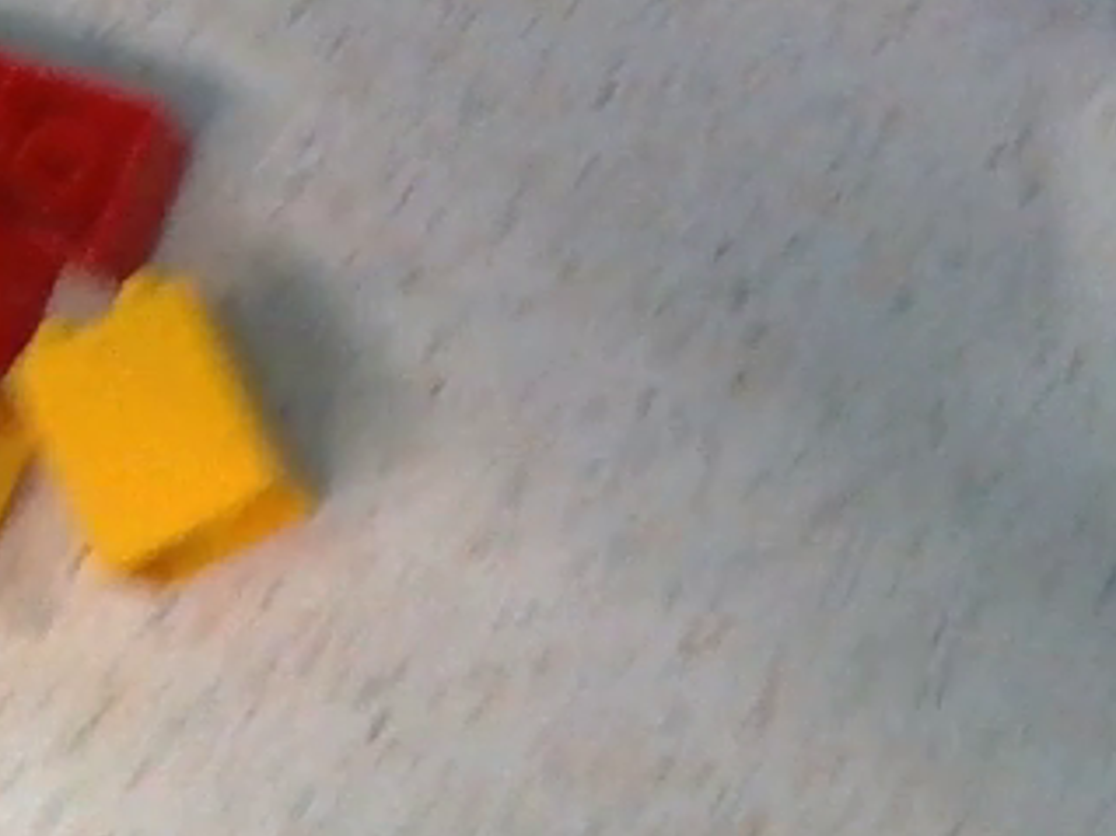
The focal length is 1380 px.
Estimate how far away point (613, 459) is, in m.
0.237
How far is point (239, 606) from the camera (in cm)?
23.5
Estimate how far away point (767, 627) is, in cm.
22.6
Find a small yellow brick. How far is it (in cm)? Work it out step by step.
Location: (166, 463)
Opposite edges: (60, 482), (242, 384)
Size in pixels = √((242 - 60)² + (482 - 384)²) = 207 px
Actual size ≈ 3.2 cm
Depth = focal length × actual size / size in pixels = 1380 × 3.2 / 207 = 21.3 cm
